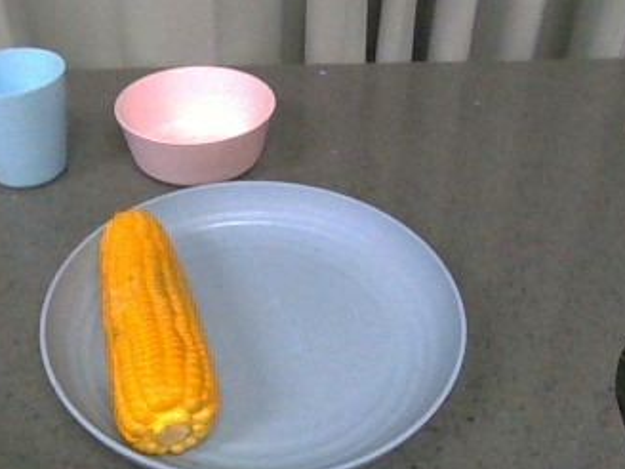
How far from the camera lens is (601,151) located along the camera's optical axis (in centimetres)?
60.1

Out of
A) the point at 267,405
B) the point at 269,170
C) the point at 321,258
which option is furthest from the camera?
the point at 269,170

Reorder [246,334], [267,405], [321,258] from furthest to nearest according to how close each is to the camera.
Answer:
[321,258] > [246,334] > [267,405]

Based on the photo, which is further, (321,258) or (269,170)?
(269,170)

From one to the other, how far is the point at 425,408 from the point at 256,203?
18.6 centimetres

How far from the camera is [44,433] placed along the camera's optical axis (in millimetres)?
359

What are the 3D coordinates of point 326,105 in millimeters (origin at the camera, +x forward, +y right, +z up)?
(643, 11, 109)

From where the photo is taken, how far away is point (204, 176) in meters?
0.53

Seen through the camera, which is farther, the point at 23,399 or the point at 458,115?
the point at 458,115

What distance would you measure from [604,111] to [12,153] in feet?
1.56

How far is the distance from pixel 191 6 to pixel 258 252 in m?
0.29

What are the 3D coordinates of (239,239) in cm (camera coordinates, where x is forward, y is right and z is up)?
(47.9, -4.7, -0.3)

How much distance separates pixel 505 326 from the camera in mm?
439

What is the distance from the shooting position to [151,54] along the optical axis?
2.261ft

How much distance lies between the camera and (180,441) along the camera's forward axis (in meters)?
0.34

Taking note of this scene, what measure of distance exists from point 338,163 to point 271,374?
220mm

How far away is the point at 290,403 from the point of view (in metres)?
0.38

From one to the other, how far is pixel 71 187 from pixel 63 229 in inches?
1.96

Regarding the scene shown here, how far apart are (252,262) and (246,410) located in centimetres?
11.3

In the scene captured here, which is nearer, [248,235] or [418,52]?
[248,235]

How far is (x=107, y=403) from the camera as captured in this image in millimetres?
364

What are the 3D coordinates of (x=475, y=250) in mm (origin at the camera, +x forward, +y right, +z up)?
(494, 102, -10)

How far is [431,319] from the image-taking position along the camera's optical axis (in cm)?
41.7
